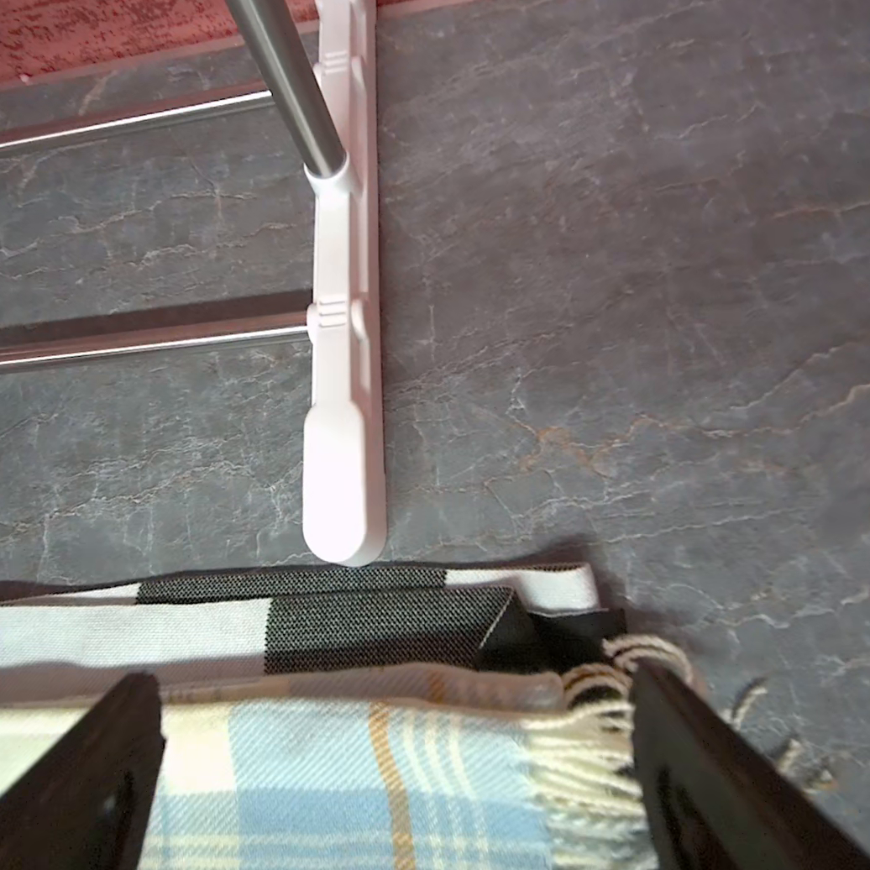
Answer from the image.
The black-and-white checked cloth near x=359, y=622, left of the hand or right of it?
left
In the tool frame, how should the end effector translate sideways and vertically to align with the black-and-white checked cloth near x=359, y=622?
1.6 cm to the left and 13.8 cm down
